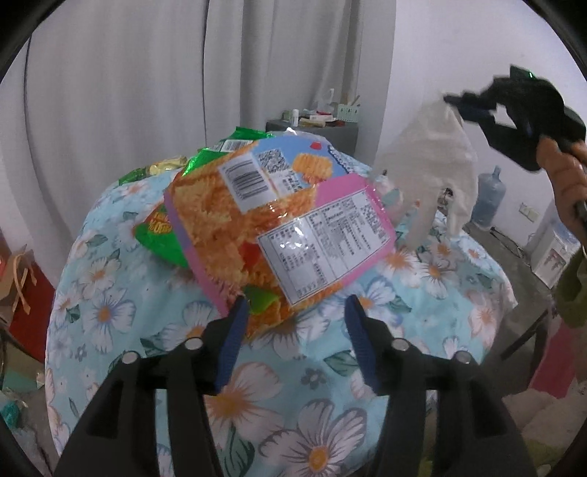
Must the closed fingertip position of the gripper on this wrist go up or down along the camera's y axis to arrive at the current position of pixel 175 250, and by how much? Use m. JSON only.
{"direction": "up", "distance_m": 0.030}

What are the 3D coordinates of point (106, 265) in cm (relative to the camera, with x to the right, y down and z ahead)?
(-23.6, 2.5, 21.3)

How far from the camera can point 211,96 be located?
2.906ft

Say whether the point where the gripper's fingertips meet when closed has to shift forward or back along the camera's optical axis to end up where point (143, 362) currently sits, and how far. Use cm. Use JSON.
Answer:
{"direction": "back", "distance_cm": 6.8}

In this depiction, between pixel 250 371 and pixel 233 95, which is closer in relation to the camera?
pixel 250 371

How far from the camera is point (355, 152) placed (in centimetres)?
157.4

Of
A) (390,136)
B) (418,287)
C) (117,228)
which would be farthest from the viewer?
(390,136)

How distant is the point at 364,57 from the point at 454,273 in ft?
5.457

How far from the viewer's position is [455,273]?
0.786 ft

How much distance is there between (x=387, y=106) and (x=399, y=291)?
62.38 inches

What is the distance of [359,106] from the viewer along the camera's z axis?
1.366 meters

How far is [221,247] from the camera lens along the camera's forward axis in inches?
6.77

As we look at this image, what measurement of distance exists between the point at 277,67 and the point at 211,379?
58.94 inches

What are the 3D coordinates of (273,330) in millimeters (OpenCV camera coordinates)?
(-17, 72, 183)

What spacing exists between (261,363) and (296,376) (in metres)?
0.029

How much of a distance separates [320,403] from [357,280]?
129mm

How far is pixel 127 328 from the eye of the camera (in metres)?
0.162

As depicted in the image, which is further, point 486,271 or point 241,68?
point 241,68

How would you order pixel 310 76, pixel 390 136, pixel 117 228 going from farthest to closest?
pixel 390 136 > pixel 310 76 > pixel 117 228

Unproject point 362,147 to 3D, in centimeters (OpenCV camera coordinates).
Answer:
(50.6, -73.3, 152.1)

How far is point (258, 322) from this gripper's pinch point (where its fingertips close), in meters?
0.048

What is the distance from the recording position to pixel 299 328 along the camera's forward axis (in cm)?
18.5

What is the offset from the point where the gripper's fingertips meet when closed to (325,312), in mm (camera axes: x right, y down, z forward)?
(28, 25, 67)

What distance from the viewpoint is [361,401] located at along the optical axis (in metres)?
0.133

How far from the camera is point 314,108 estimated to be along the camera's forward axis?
1394 millimetres

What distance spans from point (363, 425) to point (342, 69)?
75.62 inches

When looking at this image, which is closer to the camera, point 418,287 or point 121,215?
point 418,287
